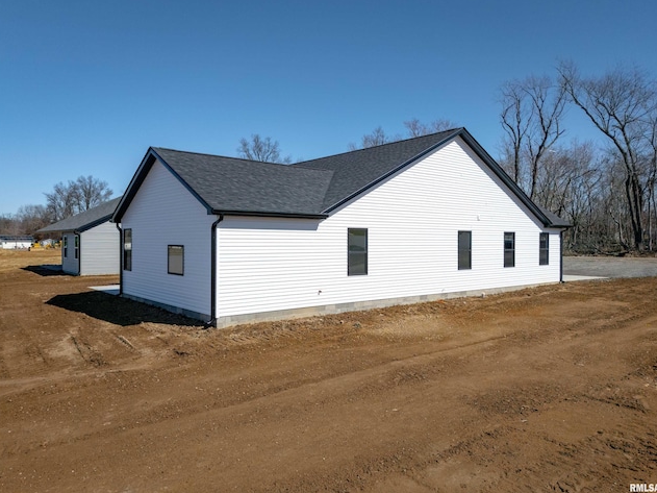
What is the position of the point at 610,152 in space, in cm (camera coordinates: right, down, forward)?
(2775, -922, 4325)

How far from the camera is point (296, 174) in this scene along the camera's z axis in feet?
50.0

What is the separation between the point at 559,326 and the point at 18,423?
11.4 meters

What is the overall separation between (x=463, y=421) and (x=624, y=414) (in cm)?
212

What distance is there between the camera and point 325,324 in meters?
11.5

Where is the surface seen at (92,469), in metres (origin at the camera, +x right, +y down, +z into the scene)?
(-2.25, 2.12, 4.22)

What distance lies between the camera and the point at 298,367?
773 centimetres

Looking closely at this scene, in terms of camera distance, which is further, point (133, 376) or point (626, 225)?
point (626, 225)

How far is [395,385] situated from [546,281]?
15.6 m

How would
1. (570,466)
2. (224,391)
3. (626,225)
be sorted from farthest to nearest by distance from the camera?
(626,225)
(224,391)
(570,466)

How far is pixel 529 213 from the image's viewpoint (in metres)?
18.9

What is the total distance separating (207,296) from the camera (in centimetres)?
1109

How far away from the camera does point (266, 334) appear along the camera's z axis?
404 inches

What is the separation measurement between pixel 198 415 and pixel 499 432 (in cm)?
363

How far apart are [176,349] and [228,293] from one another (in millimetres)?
2252

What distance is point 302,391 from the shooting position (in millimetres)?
6478

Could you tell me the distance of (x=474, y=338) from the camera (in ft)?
33.1

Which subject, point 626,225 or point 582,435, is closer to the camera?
point 582,435

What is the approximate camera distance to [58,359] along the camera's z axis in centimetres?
839

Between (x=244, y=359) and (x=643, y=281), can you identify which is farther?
(x=643, y=281)

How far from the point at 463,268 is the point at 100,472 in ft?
47.3

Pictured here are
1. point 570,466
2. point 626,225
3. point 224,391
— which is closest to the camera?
point 570,466

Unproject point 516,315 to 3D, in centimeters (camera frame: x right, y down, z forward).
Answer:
(558, 203, 1304)
